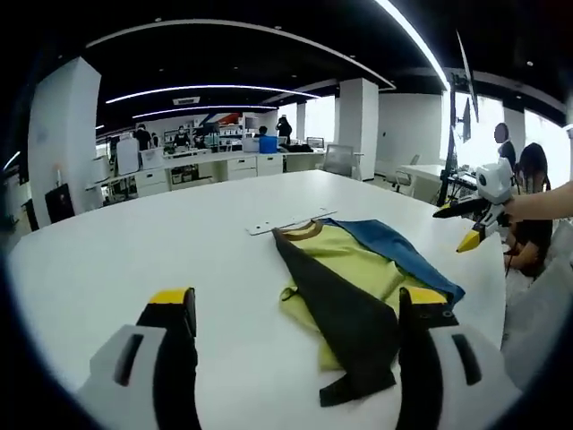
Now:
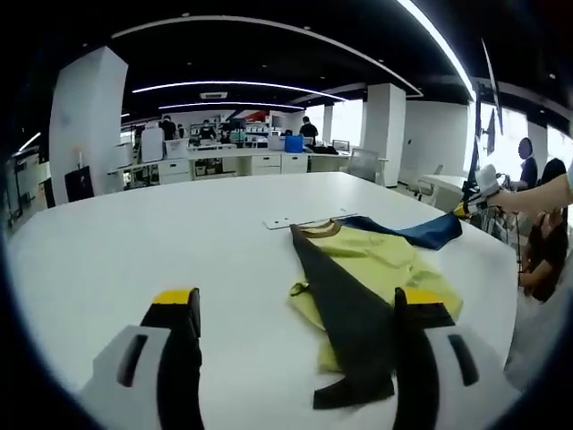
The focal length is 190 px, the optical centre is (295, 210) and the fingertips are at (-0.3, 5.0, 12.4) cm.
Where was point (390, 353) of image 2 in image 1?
[386, 347]
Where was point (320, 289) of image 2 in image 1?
[310, 292]
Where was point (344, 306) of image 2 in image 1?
[335, 306]
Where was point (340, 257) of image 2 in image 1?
[325, 257]
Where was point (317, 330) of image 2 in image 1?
[312, 331]
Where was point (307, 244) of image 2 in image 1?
[290, 247]
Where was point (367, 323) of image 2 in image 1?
[363, 322]
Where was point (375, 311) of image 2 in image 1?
[369, 309]
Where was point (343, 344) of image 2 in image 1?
[341, 343]
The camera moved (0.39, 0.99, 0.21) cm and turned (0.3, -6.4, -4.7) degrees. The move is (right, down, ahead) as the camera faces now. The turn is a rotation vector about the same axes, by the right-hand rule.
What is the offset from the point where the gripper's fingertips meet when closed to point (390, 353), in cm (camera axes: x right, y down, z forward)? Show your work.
In image 1: (386, 347)
Lens distortion: significant, but it mostly cancels in the depth
Corrected for the turn = (386, 347) rotated by (-0.3, 6.4, 4.7) degrees = (401, 365)
Shift in y = 365 - 353 = 12 px
Pixels from centre = 365 - 210 = 155 px
Depth = (focal length * move down - pixels from centre * move ahead) / shift = (190 * 0.99 - 155 * 0.21) / 12 = (188.1 - 32.55) / 12 = 155.55 / 12 = 13.0 cm
Right of the camera ~ 9.5 cm
Down from the camera ~ 14.3 cm
Offset = (right, down, depth) - fingertips = (9.5, 14.3, 13.0) - (-0.3, 5.0, 12.4) = (9.8, 9.3, 0.6) cm
Between the fingers? no
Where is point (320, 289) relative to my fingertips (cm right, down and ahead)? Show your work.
In image 1: (310, 292)
Lens distortion: small
Corrected for the turn = (310, 292) rotated by (-0.3, 6.4, 4.7) degrees = (325, 296)
Shift in y = 296 - 289 = 7 px, too small to triangulate
Estimated depth ~ 25.6 cm
Right of the camera ~ 3.8 cm
Down from the camera ~ 11.4 cm
Offset = (right, down, depth) - fingertips = (3.8, 11.4, 25.6) - (-0.3, 5.0, 12.4) = (4.1, 6.4, 13.2) cm
Between the fingers? no
